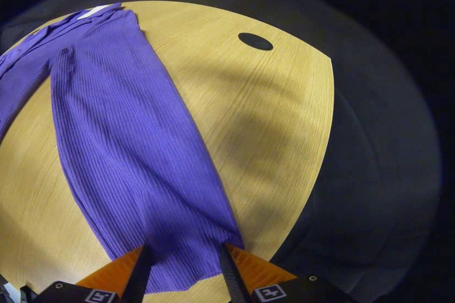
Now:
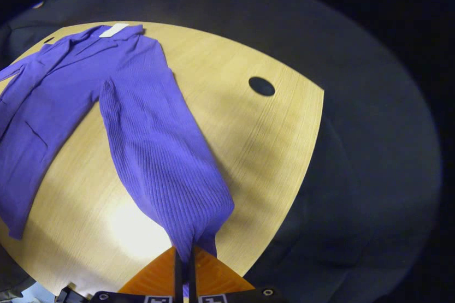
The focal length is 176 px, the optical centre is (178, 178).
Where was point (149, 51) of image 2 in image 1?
[121, 18]
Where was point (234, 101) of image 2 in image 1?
[219, 51]
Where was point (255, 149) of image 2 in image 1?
[252, 104]
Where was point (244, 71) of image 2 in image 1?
[232, 28]
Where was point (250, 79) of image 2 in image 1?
[240, 34]
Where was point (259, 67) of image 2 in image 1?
[250, 27]
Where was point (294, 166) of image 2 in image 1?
[310, 132]
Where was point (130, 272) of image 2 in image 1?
[77, 280]
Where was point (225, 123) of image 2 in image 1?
[207, 72]
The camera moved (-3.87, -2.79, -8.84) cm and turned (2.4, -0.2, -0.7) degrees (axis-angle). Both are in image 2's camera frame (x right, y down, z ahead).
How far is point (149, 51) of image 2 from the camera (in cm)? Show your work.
Match in image 1: (121, 18)
Lens distortion: too large to triangulate
Depth ≈ 27.0 cm
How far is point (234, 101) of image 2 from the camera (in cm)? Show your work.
Match in image 1: (219, 51)
Lens distortion: too large to triangulate
Depth ≈ 25.6 cm
